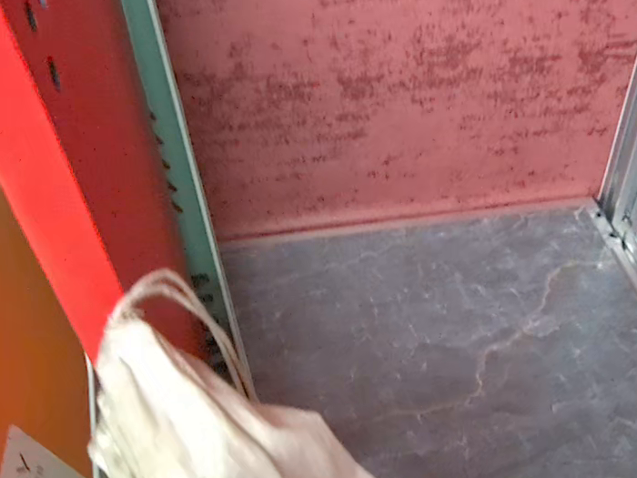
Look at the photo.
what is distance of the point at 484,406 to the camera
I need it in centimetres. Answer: approx. 40.8 centimetres
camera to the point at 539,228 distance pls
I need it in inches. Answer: approx. 21.1 inches
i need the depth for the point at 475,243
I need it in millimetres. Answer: approx. 528 millimetres
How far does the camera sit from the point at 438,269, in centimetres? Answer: approx. 51.0 centimetres
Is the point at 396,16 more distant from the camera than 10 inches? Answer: yes
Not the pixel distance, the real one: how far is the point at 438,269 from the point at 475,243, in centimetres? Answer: approx. 4.6 centimetres
